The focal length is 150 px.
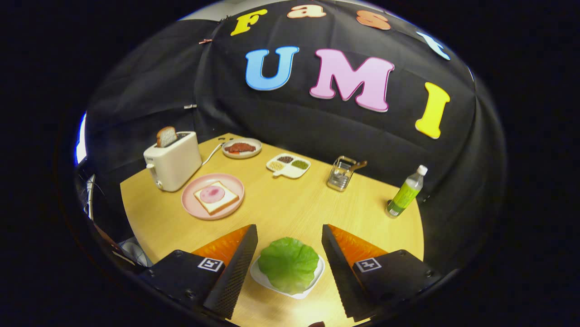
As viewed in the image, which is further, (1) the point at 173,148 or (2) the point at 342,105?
(2) the point at 342,105

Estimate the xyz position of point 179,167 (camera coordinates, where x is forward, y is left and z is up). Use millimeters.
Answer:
(390, 386, 8)

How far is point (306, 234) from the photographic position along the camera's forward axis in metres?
0.329

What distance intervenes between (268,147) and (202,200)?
1.601 feet

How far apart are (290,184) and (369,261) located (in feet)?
1.485

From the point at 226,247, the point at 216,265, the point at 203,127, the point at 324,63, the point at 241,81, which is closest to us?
the point at 216,265

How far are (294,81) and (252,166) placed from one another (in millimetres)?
490

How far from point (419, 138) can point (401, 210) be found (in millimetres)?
416

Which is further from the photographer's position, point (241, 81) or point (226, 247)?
point (241, 81)

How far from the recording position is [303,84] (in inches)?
22.60

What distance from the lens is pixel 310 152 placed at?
75.8cm

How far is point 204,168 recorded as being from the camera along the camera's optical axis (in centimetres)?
54.2

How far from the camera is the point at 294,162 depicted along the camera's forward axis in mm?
622

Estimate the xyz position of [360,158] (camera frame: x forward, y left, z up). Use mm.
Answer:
(660, -316, 62)

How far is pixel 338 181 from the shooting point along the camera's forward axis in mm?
499

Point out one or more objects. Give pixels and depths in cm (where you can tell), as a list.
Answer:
- green bottle [407,191]: 31.2 cm
- metal wire holder [342,173]
- pink plate [190,200]: 35.8 cm
- white toaster [174,161]: 35.7 cm
- wooden table [281,205]: 42.0 cm
- small white tray [316,277]: 21.8 cm

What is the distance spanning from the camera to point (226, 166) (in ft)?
1.900

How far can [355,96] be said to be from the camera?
1.700 feet
